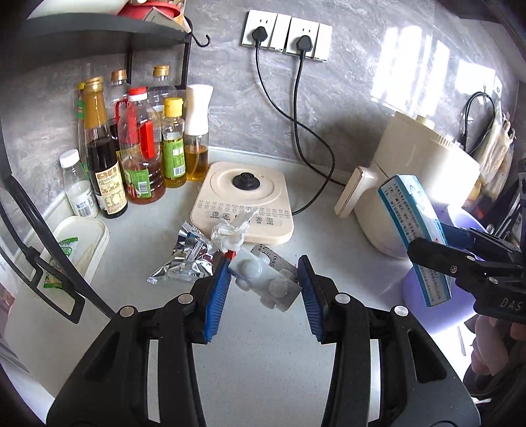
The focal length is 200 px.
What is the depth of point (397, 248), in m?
0.314
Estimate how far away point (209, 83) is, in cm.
36.1
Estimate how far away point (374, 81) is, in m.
0.330
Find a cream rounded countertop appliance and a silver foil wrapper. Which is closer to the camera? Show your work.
Cream rounded countertop appliance: at (230, 186), depth: about 38.5 cm
Silver foil wrapper: at (190, 261), depth: about 23.3 cm
Compare the depths: 23.3 < 38.5
Answer: silver foil wrapper
